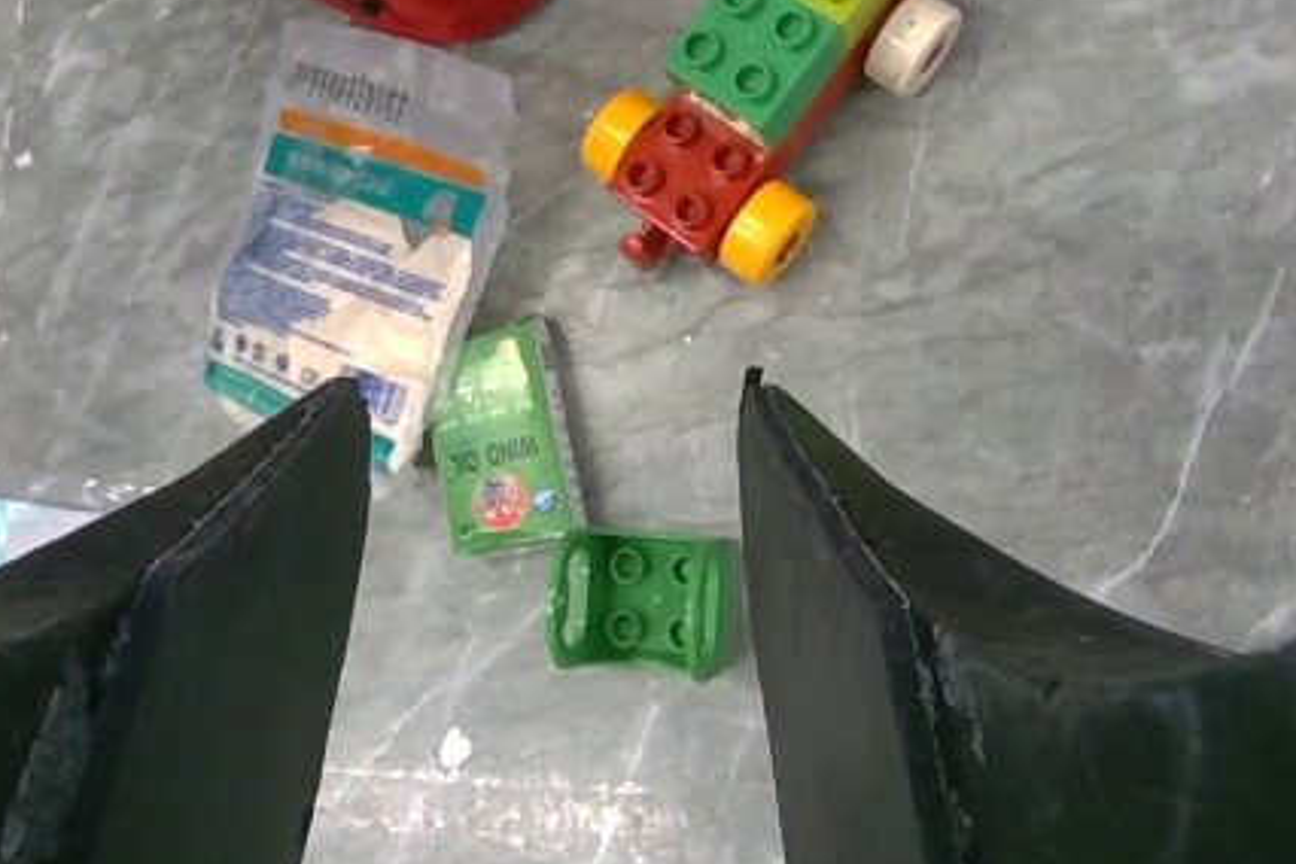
Placing cropped thumbnails of the green sachet located at column 503, row 439 and the brick toy car side by side in their original left-to-right order, which would be at the right end, the brick toy car or the green sachet located at column 503, row 439?
the brick toy car

Would turning the camera right swing it away from or toward the gauze packet located at column 351, row 244?
away from

Could the gripper sweep through the whole right half of the photo and hit the gauze packet located at column 351, row 244?
no

To start with the rightmost of the two items in the image, which should the arm pick up, the green sachet located at column 503, row 439 or the brick toy car?
the brick toy car

